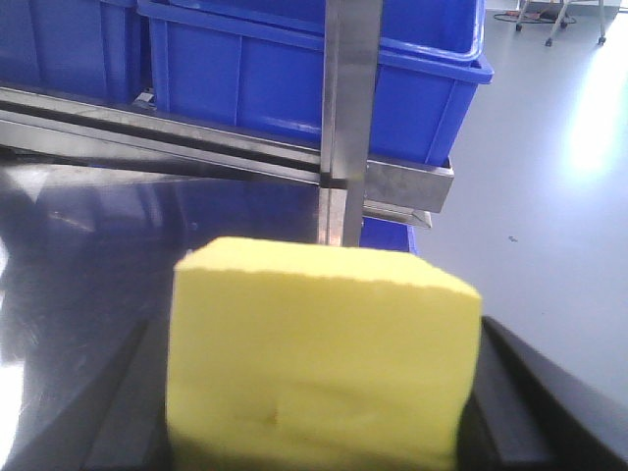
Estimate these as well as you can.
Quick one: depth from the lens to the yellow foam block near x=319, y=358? roughly 0.080 meters
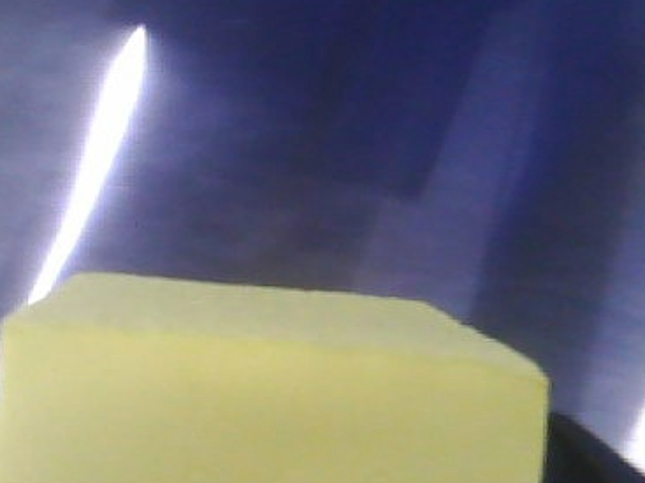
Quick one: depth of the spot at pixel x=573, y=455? roughly 0.099 meters
